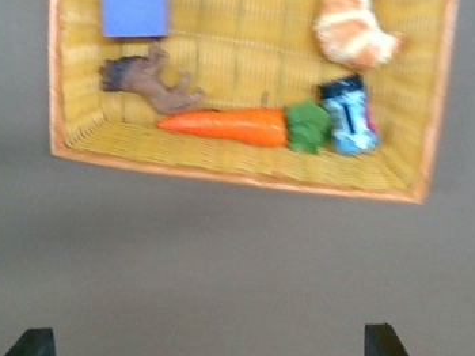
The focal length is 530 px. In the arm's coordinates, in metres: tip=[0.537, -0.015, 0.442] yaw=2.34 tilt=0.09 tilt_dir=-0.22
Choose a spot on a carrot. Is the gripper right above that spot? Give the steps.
Carrot: pixel (261, 127)
Spot straight below the gripper: (260, 136)
Error right in the image ≈ 0.000 m
Error up in the image ≈ 0.010 m
Image right, in the arm's axes = (cos(yaw), sin(yaw)) = (cos(2.34), sin(2.34)) = (-0.696, 0.718)
Image up, in the arm's axes = (-sin(yaw), cos(yaw)) = (-0.718, -0.696)
Move = error right · image right + error up · image up = 0.000 · (-0.696, 0.718) + 0.010 · (-0.718, -0.696) = (-0.007, -0.007) m
Target = tip + move = (0.537, -0.015) + (-0.007, -0.007) = (0.530, -0.022) m
Length of the move = √((-0.007)² + (-0.007)²) = 0.010 m
Lined up (within 0.02 m)? 0.010 < 0.02, so yes
